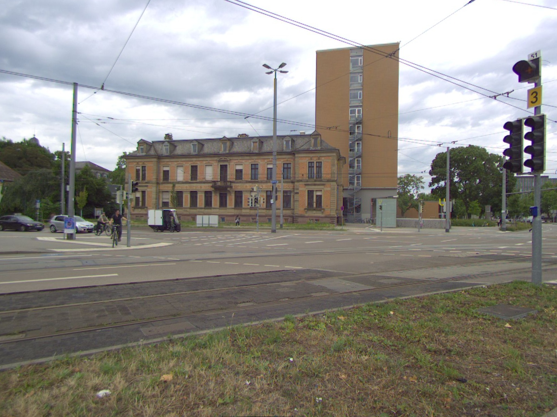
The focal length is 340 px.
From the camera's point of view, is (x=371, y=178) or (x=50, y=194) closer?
(x=50, y=194)

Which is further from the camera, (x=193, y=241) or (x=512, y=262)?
(x=193, y=241)

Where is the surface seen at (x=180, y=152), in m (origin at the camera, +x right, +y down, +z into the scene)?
(-16.28, -9.02, 56.23)

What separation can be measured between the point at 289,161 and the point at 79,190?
3116cm

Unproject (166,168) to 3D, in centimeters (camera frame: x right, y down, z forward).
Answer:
(-1907, -663, 5734)

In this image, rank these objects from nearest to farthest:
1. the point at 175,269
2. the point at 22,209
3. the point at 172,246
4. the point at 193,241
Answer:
the point at 175,269
the point at 172,246
the point at 193,241
the point at 22,209

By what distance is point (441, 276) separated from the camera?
8976 mm

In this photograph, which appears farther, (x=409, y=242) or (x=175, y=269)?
(x=409, y=242)

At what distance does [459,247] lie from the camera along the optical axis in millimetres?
17127

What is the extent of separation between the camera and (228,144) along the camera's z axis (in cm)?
5609

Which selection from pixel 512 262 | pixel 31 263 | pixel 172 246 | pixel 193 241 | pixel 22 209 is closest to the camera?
pixel 31 263

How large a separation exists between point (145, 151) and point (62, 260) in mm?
50371

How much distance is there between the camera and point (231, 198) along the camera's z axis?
2156 inches

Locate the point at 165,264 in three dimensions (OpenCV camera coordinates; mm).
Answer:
(-3302, 1570, 9812)

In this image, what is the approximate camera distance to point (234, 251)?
13.5m

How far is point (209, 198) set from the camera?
196 feet

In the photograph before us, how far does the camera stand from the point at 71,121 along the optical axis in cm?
1971

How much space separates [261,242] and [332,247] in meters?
4.24

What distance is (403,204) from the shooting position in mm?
79271

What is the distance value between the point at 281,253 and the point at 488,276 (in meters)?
6.69

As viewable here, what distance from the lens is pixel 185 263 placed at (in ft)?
33.4

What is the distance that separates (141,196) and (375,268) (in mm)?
54890

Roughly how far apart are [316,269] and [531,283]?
4.62 metres
